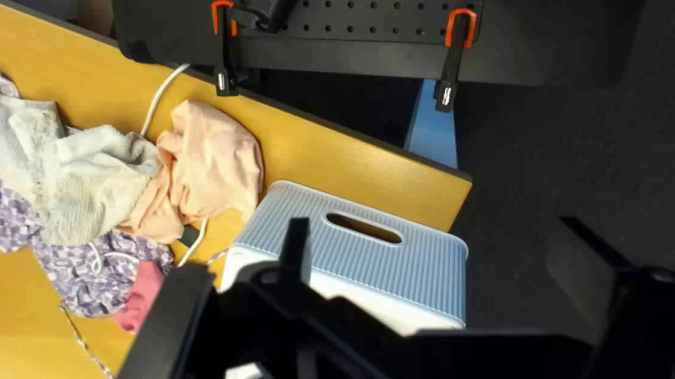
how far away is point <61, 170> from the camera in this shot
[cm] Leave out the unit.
59.8

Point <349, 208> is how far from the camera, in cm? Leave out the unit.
59.5

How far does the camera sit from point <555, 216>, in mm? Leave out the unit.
1323

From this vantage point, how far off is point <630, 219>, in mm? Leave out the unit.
1278

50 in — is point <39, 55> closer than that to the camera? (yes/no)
Yes

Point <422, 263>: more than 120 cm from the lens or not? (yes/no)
No

